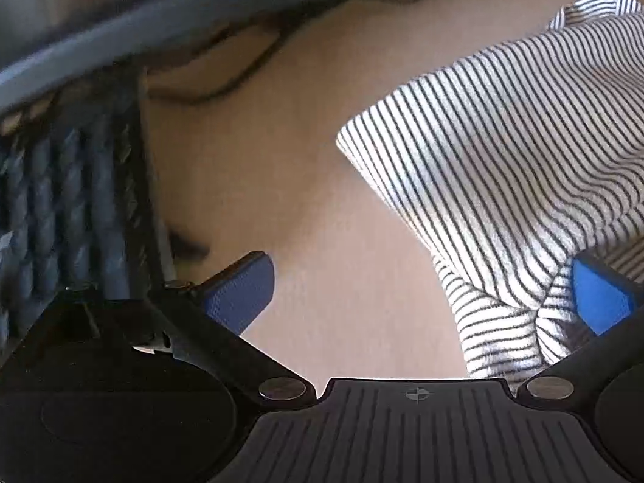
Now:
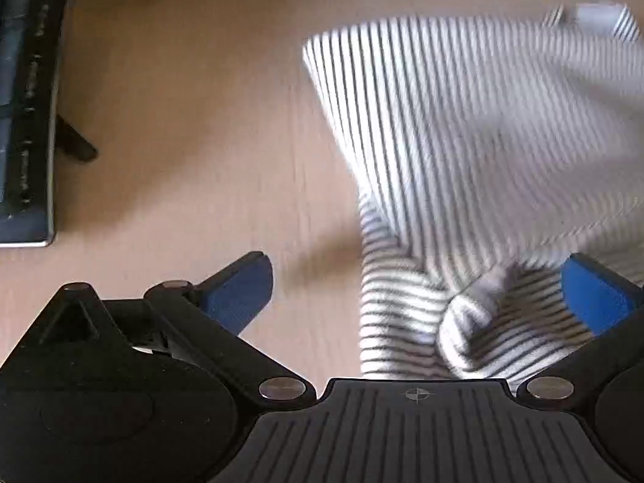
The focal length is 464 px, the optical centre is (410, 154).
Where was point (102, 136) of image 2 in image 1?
[211, 234]
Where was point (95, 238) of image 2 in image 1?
hidden
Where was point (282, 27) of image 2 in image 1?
[349, 97]
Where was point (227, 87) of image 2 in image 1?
[316, 164]
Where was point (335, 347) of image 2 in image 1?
hidden
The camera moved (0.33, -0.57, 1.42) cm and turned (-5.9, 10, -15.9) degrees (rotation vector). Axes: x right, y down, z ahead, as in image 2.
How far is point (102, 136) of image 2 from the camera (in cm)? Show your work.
In image 1: (211, 234)
Lens distortion: too large to triangulate
Estimated depth: about 17.6 cm
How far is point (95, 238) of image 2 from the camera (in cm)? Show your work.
In image 1: hidden, so can't triangulate
Estimated depth: about 15.2 cm
